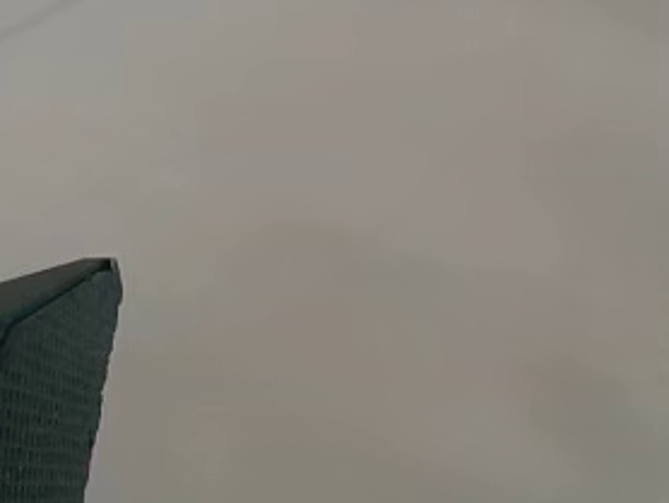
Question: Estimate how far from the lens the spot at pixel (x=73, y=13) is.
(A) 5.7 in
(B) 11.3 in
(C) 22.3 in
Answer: B

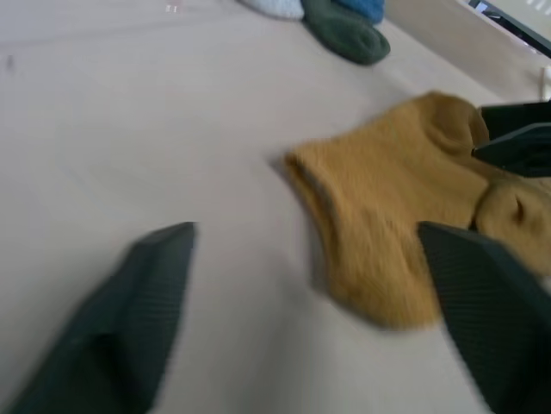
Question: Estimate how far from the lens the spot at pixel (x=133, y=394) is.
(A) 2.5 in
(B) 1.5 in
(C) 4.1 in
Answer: A

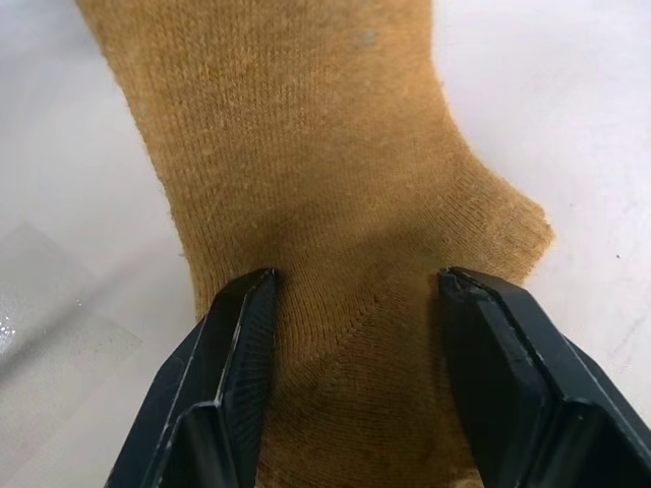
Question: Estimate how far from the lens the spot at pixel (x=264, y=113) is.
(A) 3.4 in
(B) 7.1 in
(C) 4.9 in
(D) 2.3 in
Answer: A

